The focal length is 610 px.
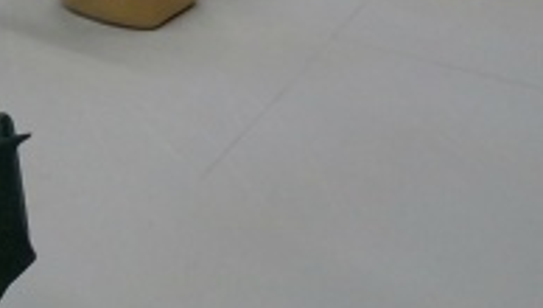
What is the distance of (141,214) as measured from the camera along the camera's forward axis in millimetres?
217

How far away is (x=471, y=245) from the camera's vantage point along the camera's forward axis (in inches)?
8.28

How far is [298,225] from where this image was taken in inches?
8.48

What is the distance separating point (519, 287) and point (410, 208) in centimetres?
4.5

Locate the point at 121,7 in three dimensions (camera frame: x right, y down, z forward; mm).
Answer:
(-79, -78, 317)

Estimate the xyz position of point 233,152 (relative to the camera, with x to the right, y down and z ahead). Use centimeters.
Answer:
(-1.5, -0.1, 24.6)

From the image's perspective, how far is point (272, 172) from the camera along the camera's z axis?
9.36 inches

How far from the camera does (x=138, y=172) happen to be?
9.26 inches

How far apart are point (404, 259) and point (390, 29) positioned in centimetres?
17.2

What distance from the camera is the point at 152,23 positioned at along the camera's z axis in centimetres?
32.6

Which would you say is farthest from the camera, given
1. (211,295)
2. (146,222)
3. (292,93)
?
(292,93)

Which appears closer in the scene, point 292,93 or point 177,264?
point 177,264

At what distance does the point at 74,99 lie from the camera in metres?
0.27

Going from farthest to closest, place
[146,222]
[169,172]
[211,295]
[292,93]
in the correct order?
[292,93] > [169,172] > [146,222] > [211,295]

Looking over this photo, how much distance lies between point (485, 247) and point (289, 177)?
7.4cm

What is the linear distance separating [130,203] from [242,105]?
0.08 metres

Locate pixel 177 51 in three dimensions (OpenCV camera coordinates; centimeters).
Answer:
(-4.8, -5.3, 31.0)

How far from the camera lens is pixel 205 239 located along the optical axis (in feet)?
0.68

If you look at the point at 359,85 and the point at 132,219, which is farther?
the point at 359,85

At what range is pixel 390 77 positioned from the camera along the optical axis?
29.6cm

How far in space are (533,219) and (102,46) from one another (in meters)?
0.22

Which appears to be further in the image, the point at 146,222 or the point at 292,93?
the point at 292,93

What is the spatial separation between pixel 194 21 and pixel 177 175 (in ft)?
0.44
